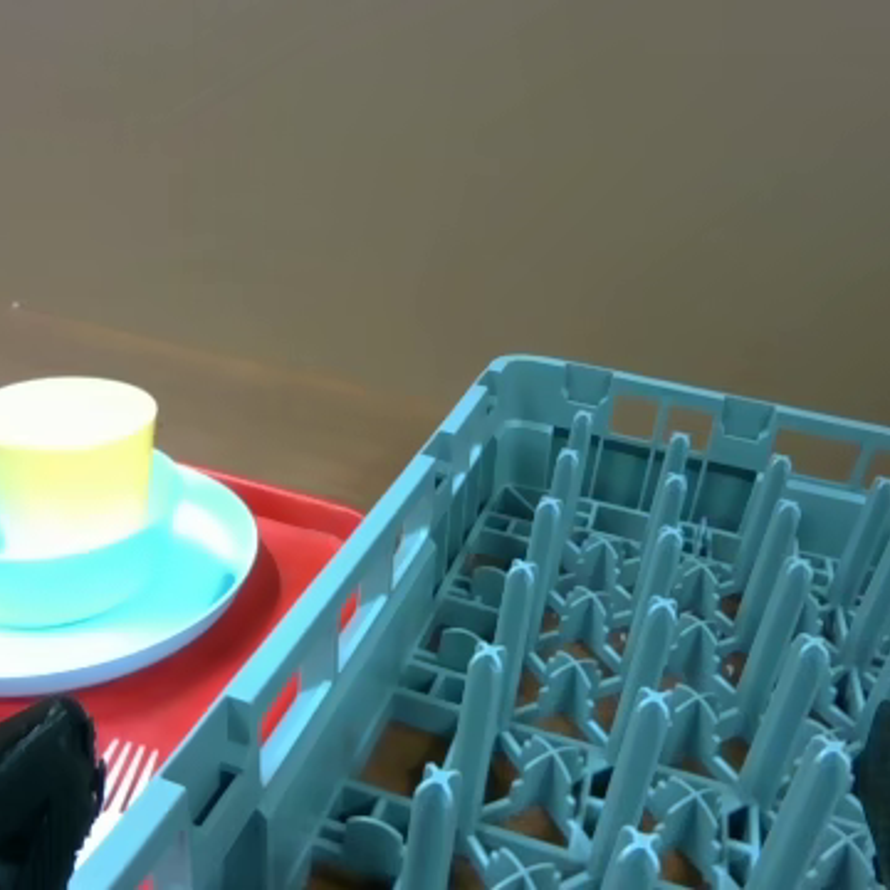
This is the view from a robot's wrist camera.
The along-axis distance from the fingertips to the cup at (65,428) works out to 26.1 cm.
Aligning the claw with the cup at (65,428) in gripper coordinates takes 19.0 cm left and 7.5 cm down.
